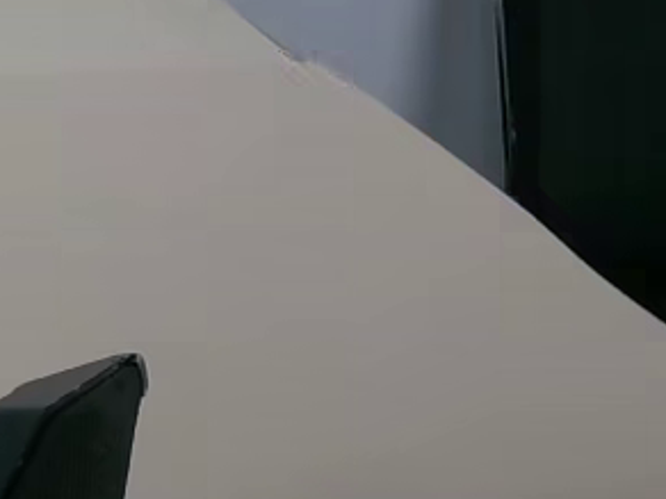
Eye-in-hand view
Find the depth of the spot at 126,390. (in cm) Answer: I'd estimate 10.0 cm.
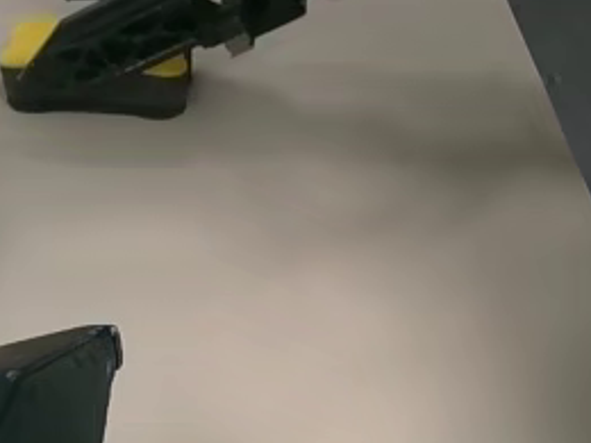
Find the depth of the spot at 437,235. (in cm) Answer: I'd estimate 31.2 cm.
